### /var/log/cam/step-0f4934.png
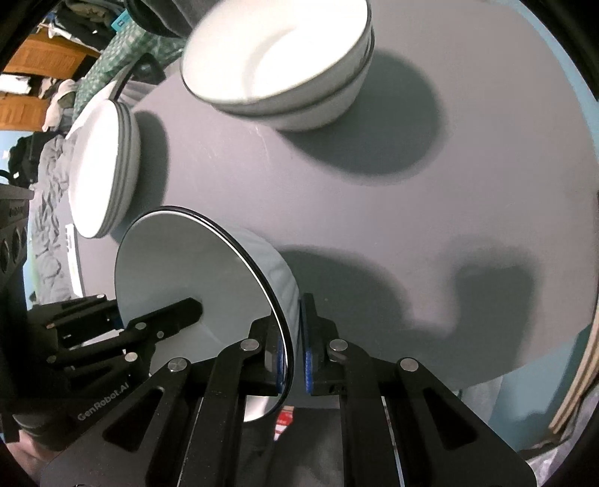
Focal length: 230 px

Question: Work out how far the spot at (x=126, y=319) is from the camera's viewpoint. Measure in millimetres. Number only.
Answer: 129

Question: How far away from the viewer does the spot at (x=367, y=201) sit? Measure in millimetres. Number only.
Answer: 162

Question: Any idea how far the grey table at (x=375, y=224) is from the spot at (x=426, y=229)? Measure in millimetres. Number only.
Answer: 41

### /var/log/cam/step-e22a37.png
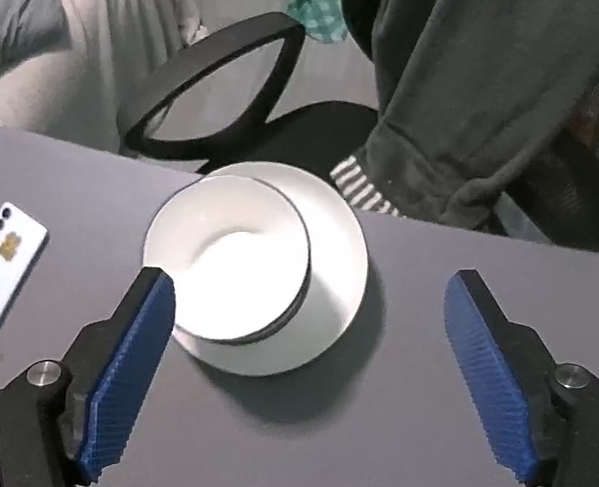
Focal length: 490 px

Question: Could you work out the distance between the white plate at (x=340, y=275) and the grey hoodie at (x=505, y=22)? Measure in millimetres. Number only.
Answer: 299

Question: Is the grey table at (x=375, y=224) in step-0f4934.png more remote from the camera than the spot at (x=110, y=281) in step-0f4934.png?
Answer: No.

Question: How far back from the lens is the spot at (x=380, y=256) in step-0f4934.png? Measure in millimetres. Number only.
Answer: 164

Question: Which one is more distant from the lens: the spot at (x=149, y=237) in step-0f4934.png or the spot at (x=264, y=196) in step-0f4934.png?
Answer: spot at (x=264, y=196) in step-0f4934.png

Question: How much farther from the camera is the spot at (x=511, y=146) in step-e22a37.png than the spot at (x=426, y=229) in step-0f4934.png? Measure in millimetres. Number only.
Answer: 358

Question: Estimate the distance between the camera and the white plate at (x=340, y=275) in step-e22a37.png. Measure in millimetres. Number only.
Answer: 369

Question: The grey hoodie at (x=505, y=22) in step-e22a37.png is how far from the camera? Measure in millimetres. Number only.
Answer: 417

